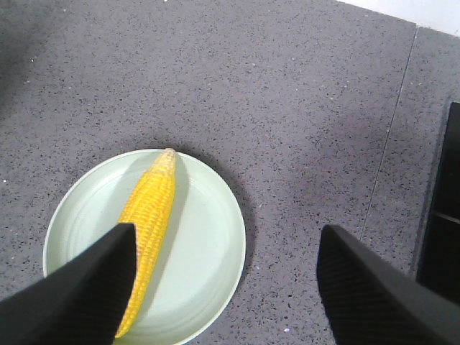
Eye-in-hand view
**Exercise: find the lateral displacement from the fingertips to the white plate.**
2.9 cm to the left

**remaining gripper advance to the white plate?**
19.1 cm

